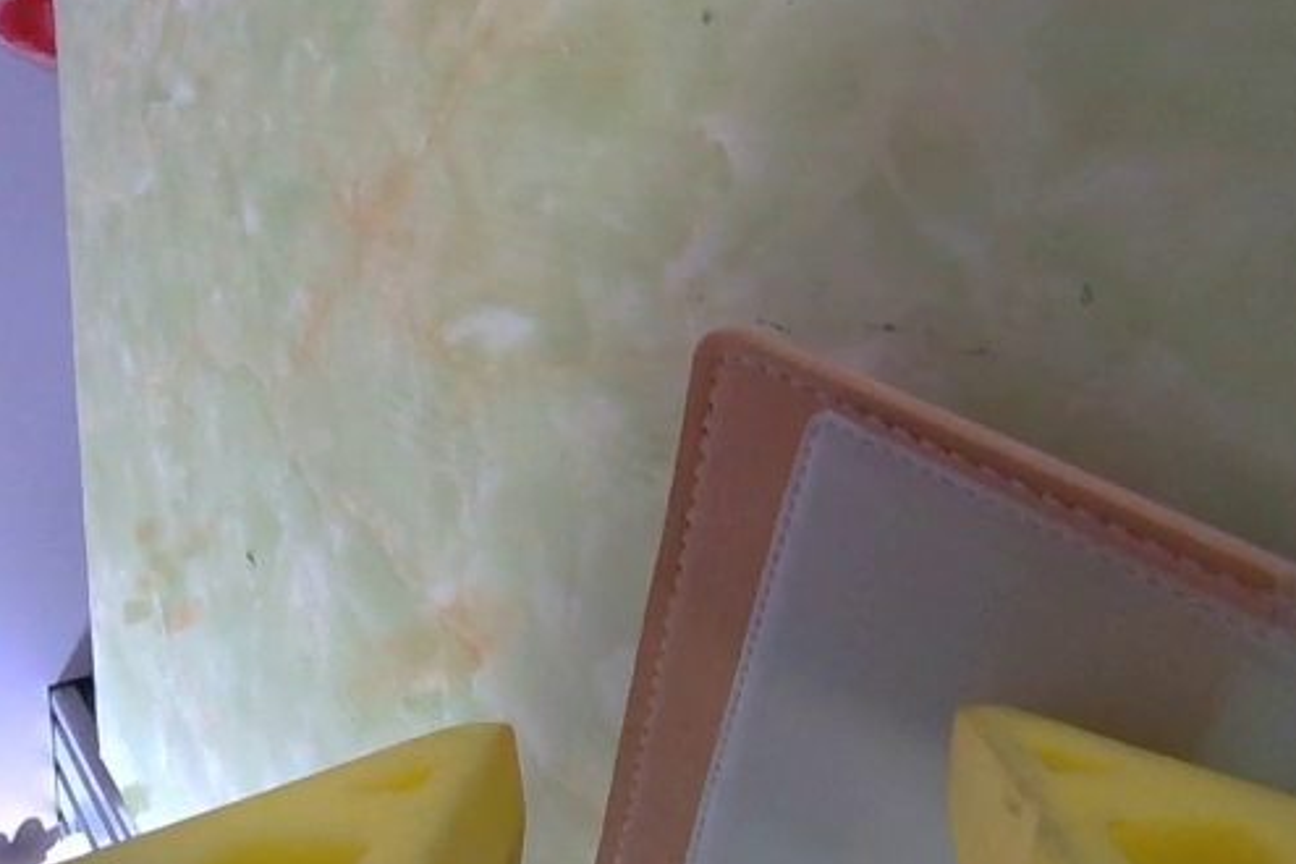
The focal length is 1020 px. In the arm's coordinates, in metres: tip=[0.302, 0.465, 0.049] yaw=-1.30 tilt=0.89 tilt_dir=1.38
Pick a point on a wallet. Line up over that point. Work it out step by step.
Wallet: pixel (878, 569)
Going straight down, the gripper lands at: (913, 682)
Offset right in the picture ≈ -0.004 m
Offset up in the picture ≈ 0.012 m
Picture right, in the arm's axes = (cos(yaw), sin(yaw)) = (cos(-1.30), sin(-1.30)) = (0.267, -0.964)
Picture up, in the arm's axes = (-sin(yaw), cos(yaw)) = (0.964, 0.267)
Move = offset right * picture right + offset up * picture up = -0.004 * (0.267, -0.964) + 0.012 * (0.964, 0.267) = (0.011, 0.007) m
Target = tip + move = (0.302, 0.465) + (0.011, 0.007) = (0.313, 0.472) m
Length of the move = sqrt(0.011^2 + 0.007^2) = 0.013 m
Already lined up (within 0.02 m)? 0.013 < 0.02, so yes
